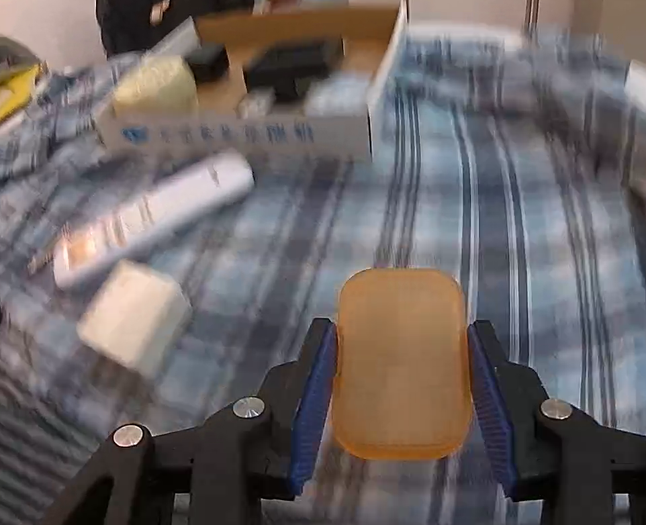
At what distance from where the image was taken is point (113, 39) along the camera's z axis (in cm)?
127.9

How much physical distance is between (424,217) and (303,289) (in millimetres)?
76

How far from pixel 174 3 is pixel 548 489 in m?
1.616

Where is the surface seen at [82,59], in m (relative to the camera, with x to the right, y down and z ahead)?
(-1.240, -0.934, 1.605)

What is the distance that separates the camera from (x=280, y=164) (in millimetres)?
269

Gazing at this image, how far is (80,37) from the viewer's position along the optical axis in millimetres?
1544

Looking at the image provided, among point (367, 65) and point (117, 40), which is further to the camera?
point (117, 40)

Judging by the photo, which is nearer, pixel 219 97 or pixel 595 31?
pixel 219 97

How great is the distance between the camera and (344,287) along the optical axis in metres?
0.128

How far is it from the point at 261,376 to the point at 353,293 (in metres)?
0.077

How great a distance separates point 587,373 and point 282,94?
27.1 cm

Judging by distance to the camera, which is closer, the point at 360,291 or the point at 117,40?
the point at 360,291

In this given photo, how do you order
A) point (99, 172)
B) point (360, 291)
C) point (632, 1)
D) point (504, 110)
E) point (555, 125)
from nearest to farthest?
point (360, 291)
point (555, 125)
point (504, 110)
point (99, 172)
point (632, 1)

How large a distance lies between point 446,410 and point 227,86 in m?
0.339

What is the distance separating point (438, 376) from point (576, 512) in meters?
0.063

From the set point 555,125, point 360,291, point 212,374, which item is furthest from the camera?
point 555,125

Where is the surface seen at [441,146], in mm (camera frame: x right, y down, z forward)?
(77, -76, 255)

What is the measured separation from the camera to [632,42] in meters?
0.818

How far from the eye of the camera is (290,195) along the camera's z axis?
0.814 ft

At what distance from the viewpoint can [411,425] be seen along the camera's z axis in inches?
4.02

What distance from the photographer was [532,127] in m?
0.250

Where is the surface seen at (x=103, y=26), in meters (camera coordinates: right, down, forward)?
(-0.901, -0.860, 1.243)

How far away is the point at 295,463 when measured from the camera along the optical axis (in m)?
0.070
